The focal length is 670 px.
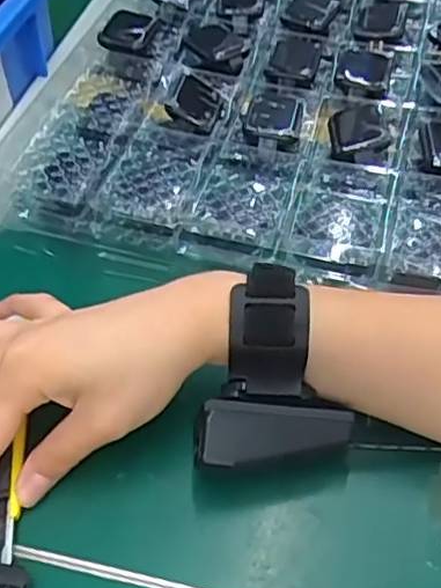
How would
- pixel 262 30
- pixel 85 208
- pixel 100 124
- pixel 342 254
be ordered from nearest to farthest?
pixel 342 254 → pixel 85 208 → pixel 100 124 → pixel 262 30

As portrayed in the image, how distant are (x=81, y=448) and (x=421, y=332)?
164mm

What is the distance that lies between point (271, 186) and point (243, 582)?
9.30 inches

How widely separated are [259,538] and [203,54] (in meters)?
0.347

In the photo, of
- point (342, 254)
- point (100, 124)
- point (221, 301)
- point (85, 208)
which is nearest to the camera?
point (221, 301)

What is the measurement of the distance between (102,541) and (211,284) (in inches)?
4.99

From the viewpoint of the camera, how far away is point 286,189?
420 mm

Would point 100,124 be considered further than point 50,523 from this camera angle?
Yes

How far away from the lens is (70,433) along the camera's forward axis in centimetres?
30.0

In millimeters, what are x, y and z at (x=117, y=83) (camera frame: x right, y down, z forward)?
(-73, -150, 490)

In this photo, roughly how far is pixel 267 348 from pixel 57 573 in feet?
0.447

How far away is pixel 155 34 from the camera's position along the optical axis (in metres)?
0.532

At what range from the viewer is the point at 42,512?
31.0cm

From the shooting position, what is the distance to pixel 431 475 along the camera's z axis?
317 mm

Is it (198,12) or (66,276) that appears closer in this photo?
(66,276)

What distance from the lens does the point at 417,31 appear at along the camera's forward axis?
53.1cm

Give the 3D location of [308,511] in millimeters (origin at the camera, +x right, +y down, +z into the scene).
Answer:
(41, 102, 307)

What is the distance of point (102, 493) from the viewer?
31.6cm

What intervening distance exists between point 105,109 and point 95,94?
2.4cm

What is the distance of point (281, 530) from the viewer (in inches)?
11.83

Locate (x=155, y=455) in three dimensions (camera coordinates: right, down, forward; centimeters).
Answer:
(-3.1, 7.8, 31.9)

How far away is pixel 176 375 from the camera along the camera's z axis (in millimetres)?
292

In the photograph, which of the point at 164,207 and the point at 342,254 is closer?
the point at 342,254
